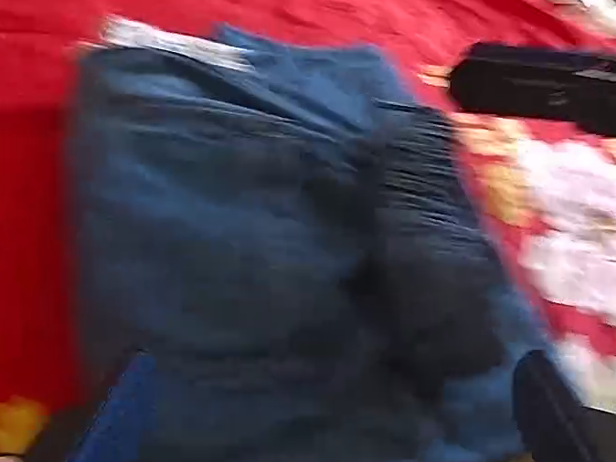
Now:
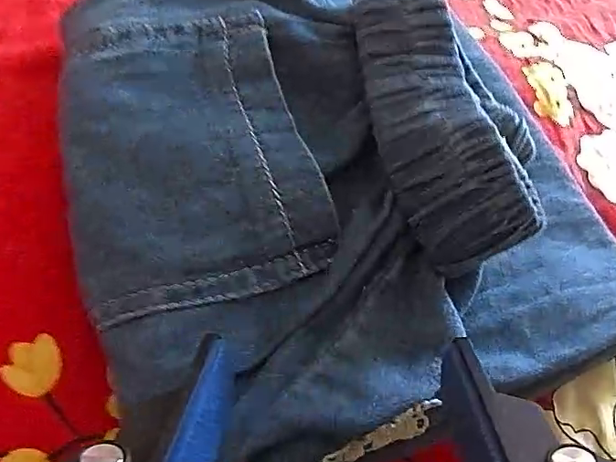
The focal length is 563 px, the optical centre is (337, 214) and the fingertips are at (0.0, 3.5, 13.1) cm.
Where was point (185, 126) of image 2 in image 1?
[208, 218]
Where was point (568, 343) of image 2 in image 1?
[501, 438]
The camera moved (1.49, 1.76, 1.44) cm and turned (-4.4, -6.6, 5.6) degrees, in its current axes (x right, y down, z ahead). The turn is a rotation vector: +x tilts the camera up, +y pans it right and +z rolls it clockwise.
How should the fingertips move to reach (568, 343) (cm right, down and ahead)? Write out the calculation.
Same point in image 1: (501, 438)
Lens distortion: too large to triangulate
Estimated depth: about 17.5 cm
Right of the camera: about 7.8 cm
Down from the camera: about 4.4 cm
Offset = (right, down, depth) - fingertips = (7.8, 4.4, 17.5) - (0.0, 3.5, 13.1) = (7.8, 0.9, 4.4) cm
Would the fingertips close on that exact spot? no
